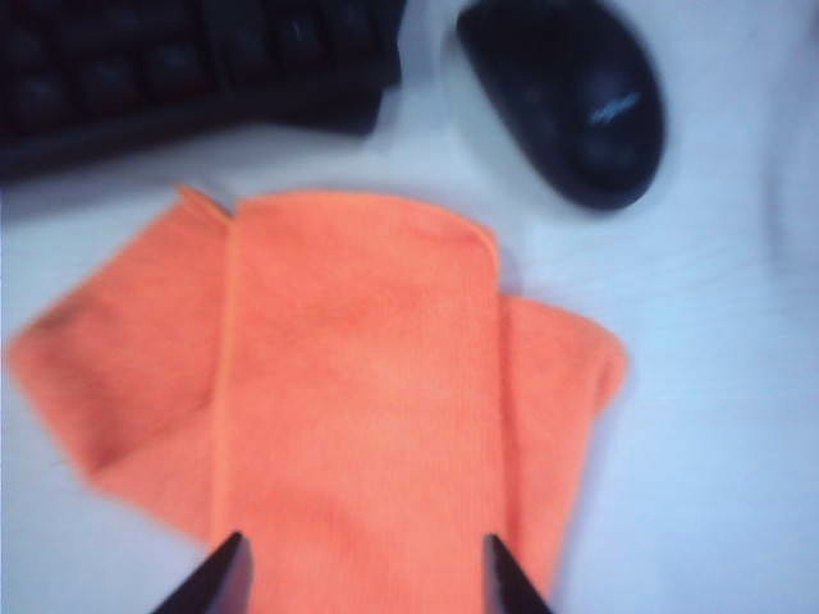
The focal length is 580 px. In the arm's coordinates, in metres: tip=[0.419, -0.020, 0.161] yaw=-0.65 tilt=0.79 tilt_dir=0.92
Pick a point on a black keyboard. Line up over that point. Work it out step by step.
Black keyboard: at (104, 76)
Spot straight below the gripper: (389, 508)
Gap right in the picture ≈ -0.107 m
Gap up in the picture ≈ 0.145 m
Picture right, in the arm's axes = (cos(yaw), sin(yaw)) = (cos(-0.65), sin(-0.65)) = (0.796, -0.605)
Picture up, in the arm's axes = (-sin(yaw), cos(yaw)) = (0.605, 0.796)
Move = gap right × picture right + gap up × picture up = -0.107 × (0.796, -0.605) + 0.145 × (0.605, 0.796) = (0.003, 0.180) m
Goal = tip + move = (0.419, -0.020) + (0.003, 0.180) = (0.422, 0.160) m
Length of the move = √(0.003² + 0.180²) = 0.180 m
Already lined up (within 0.02 m)? 0.180 ≥ 0.02, so no
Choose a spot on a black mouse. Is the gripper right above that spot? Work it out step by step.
Black mouse: at (564, 73)
Spot straight below the gripper: (389, 508)
Gap right in the picture ≈ 0.062 m
Gap up in the picture ≈ 0.161 m
Picture right, in the arm's axes = (cos(yaw), sin(yaw)) = (cos(-0.65), sin(-0.65)) = (0.796, -0.605)
Picture up, in the arm's axes = (-sin(yaw), cos(yaw)) = (0.605, 0.796)
Move = gap right × picture right + gap up × picture up = 0.062 × (0.796, -0.605) + 0.161 × (0.605, 0.796) = (0.147, 0.091) m
Goal = tip + move = (0.419, -0.020) + (0.147, 0.091) = (0.566, 0.071) m
Length of the move = √(0.147² + 0.091²) = 0.173 m
Lined up (within 0.02 m)? 0.173 ≥ 0.02, so no
